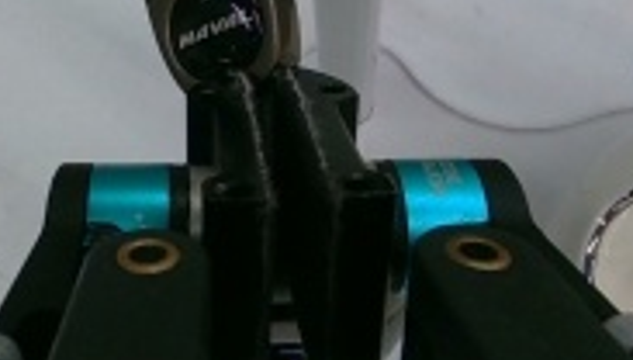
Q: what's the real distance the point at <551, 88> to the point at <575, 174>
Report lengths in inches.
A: around 1.5 in
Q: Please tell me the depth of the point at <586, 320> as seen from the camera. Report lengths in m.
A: around 0.068 m
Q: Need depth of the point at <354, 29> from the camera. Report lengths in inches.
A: around 8.5 in
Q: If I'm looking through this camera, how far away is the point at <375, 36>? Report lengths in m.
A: around 0.226 m
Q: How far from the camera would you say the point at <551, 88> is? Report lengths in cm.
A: around 31.4 cm
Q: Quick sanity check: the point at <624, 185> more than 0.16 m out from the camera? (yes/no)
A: yes
